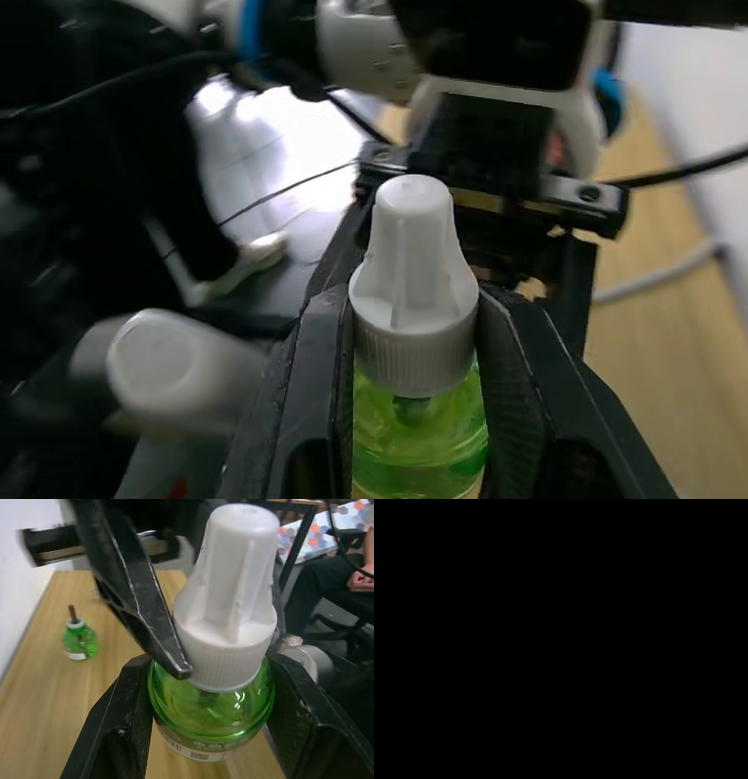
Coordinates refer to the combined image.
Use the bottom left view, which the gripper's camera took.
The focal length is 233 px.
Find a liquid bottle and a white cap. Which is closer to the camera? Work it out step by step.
Liquid bottle: pixel (79, 640), depth ≈ 28.9 cm
White cap: pixel (228, 616), depth ≈ 5.5 cm
Depths: 5.5 < 28.9
Closer: white cap
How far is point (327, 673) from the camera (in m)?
0.326
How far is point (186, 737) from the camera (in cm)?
6.8
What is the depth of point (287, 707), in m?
0.068
